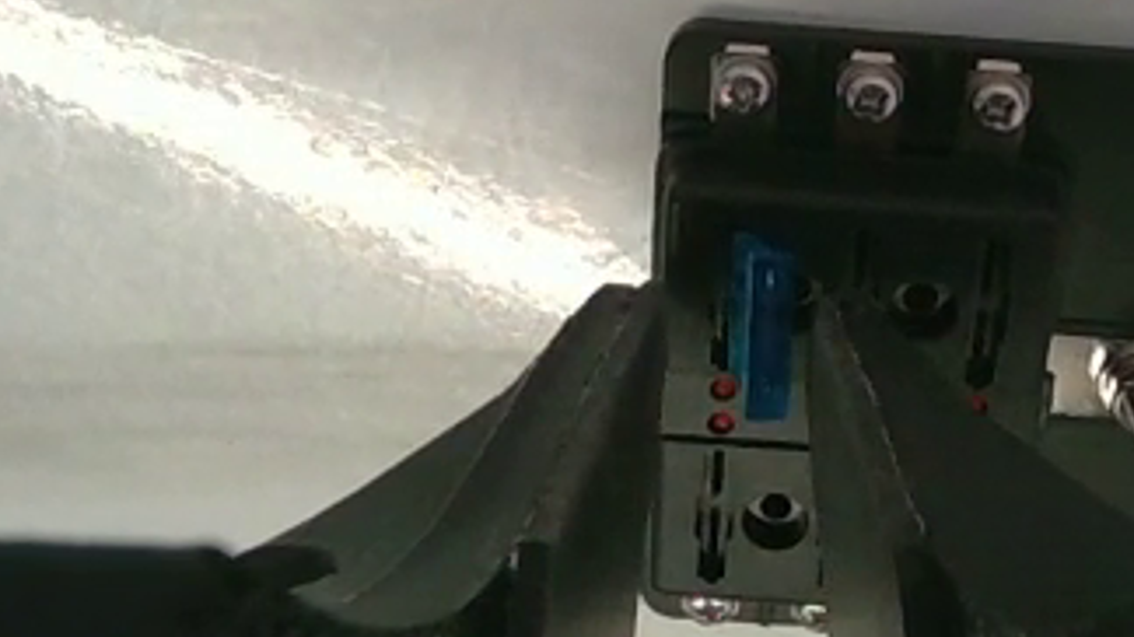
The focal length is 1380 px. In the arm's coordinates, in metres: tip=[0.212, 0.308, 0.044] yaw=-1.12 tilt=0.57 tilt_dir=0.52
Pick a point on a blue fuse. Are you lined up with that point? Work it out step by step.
Blue fuse: at (761, 316)
Where the gripper would land: (715, 276)
Offset right in the image ≈ 0.006 m
Offset up in the image ≈ -0.004 m
Image right, in the arm's axes = (cos(yaw), sin(yaw)) = (cos(-1.12), sin(-1.12)) = (0.436, -0.900)
Image up, in the arm's axes = (-sin(yaw), cos(yaw)) = (0.900, 0.436)
Move = offset right × image right + offset up × image up = 0.006 × (0.436, -0.900) + (-0.004) × (0.900, 0.436) = (-0.001, -0.007) m
Goal = tip + move = (0.212, 0.308) + (-0.001, -0.007) = (0.211, 0.301) m
Length of the move = √((-0.001)² + (-0.007)²) = 0.007 m
Lined up (within 0.02 m)? 0.007 < 0.02, so yes
